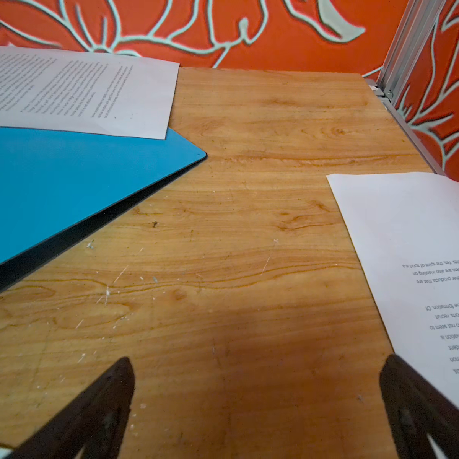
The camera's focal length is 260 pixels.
[request] If a right-to-left scan line sweeps across the photo, does it pass the gripper before or after the folder at (34, 187)?
A: after B: before
[reply] B
[request] Swinging the camera left or right would put the folder at (34, 187) closer to the centre of view. Which is it?
A: left B: right
[reply] A
